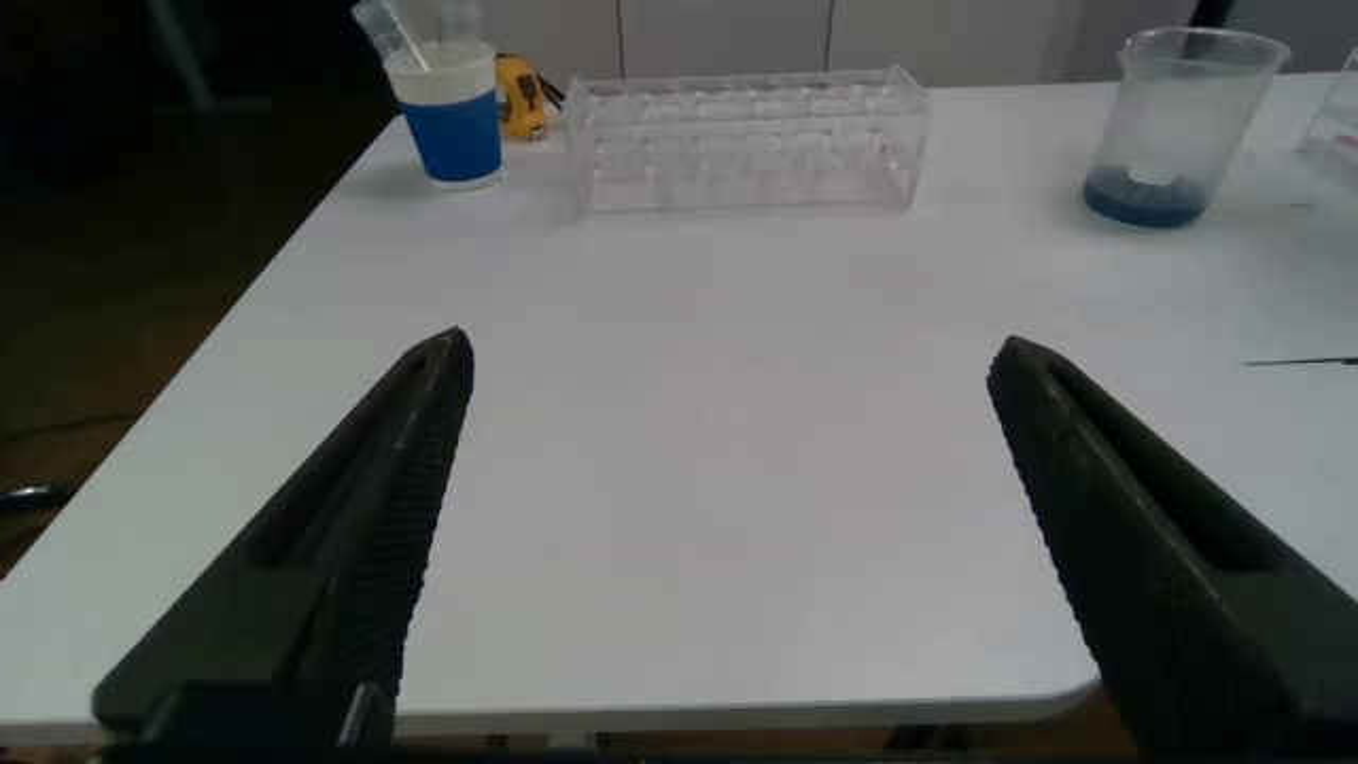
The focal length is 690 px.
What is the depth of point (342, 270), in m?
0.44
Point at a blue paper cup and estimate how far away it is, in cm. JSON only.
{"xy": [446, 96], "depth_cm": 47.4}
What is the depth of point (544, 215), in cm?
48.7
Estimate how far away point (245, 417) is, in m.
0.34
